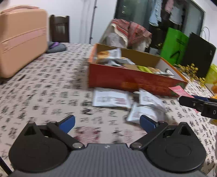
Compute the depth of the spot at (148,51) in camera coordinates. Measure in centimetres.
318.9
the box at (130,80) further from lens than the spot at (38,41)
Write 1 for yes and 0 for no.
0
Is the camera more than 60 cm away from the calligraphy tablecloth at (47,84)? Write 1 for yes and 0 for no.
0
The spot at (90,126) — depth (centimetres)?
17.9
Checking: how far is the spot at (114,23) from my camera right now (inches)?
40.5
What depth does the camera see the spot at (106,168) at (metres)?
0.040
